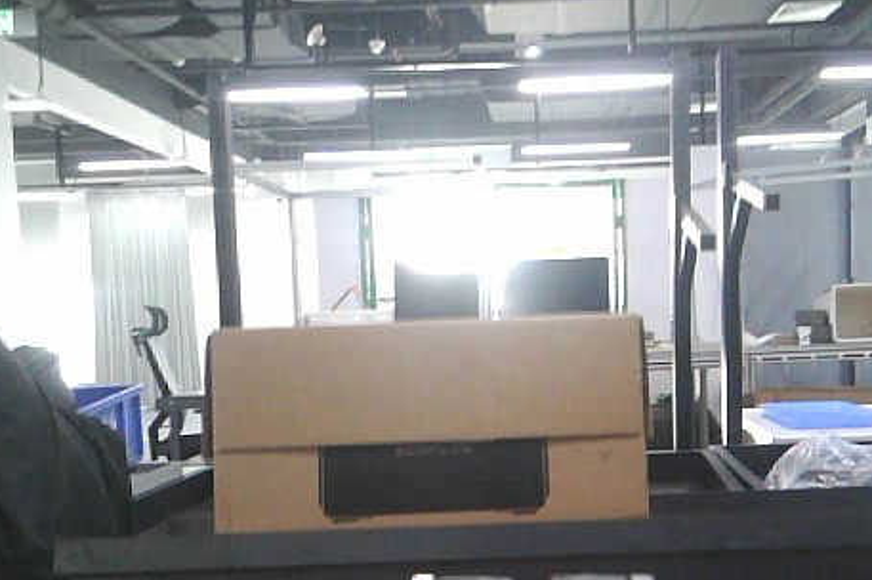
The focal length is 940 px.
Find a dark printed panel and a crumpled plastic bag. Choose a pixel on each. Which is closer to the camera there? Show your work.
Dark printed panel: pixel (436, 479), depth ≈ 100.2 cm
Crumpled plastic bag: pixel (844, 464), depth ≈ 171.2 cm
Compare the depths: 100.2 < 171.2
Closer to the camera: dark printed panel
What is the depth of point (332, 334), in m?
1.001
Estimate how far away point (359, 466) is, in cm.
100.1
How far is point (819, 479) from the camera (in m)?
1.739
